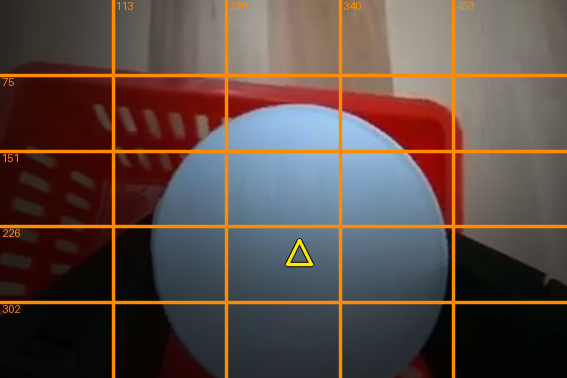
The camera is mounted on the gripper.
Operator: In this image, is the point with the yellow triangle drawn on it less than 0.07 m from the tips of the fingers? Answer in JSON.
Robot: {"result": true}
